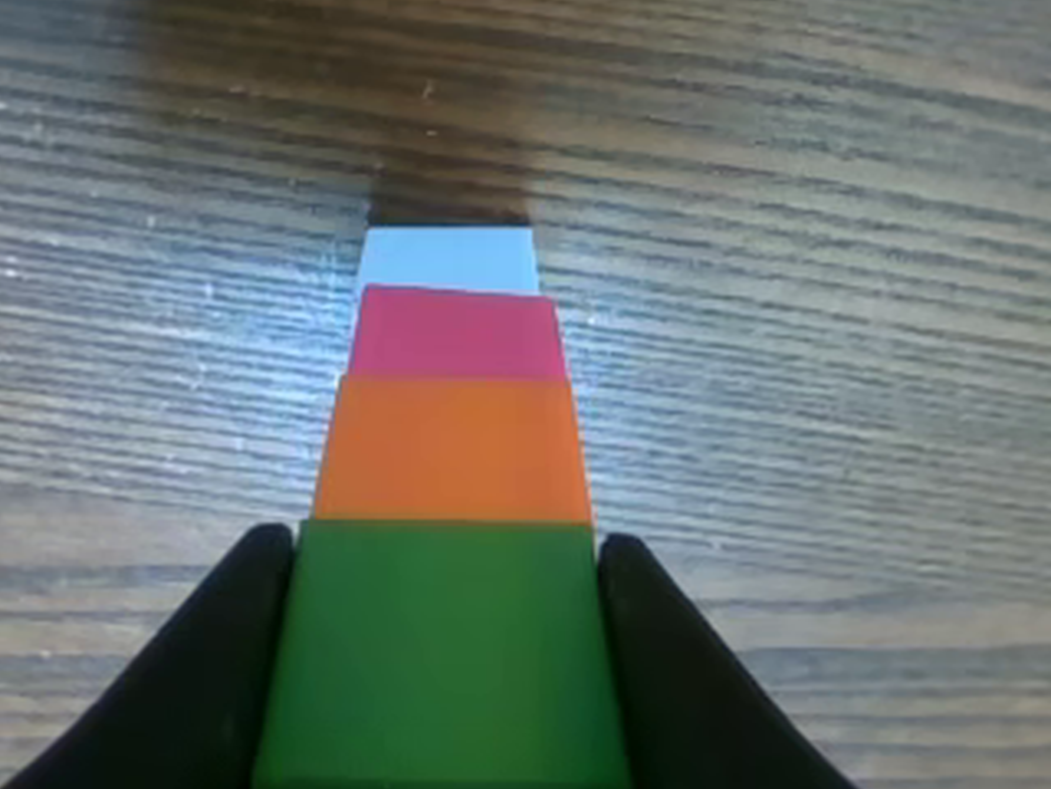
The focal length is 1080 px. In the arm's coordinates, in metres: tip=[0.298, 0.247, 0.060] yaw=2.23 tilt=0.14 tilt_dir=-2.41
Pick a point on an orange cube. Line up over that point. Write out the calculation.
Orange cube: pixel (451, 448)
Where the gripper would land: (450, 278)
Offset right in the image ≈ 0.001 m
Offset up in the image ≈ 0.009 m (as if seen from straight overhead; perspective puts the point's pixel below the landing spot)
Image right, in the arm's axes = (cos(yaw), sin(yaw)) = (cos(2.23), sin(2.23)) = (-0.612, 0.790)
Image up, in the arm's axes = (-sin(yaw), cos(yaw)) = (-0.790, -0.612)
Move = offset right × image right + offset up × image up = 0.001 × (-0.612, 0.790) + 0.009 × (-0.790, -0.612) = (-0.008, -0.005) m
Goal = tip + move = (0.298, 0.247) + (-0.008, -0.005) = (0.290, 0.242) m
Length of the move = √((-0.008)² + (-0.005)²) = 0.009 m
Already lined up (within 0.02 m)? 0.009 < 0.02, so yes
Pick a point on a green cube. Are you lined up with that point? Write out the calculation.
Green cube: pixel (441, 678)
Where the gripper would land: (450, 278)
Offset right in the image ≈ 0.001 m
Offset up in the image ≈ 0.007 m (as if seen from straight overhead; perspective puts the point's pixel below the landing spot)
Image right, in the arm's axes = (cos(yaw), sin(yaw)) = (cos(2.23), sin(2.23)) = (-0.612, 0.790)
Image up, in the arm's axes = (-sin(yaw), cos(yaw)) = (-0.790, -0.612)
Move = offset right × image right + offset up × image up = 0.001 × (-0.612, 0.790) + 0.007 × (-0.790, -0.612) = (-0.006, -0.003) m
Goal = tip + move = (0.298, 0.247) + (-0.006, -0.003) = (0.292, 0.244) m
Length of the move = √((-0.006)² + (-0.003)²) = 0.007 m
Lined up (within 0.02 m)? 0.007 < 0.02, so yes
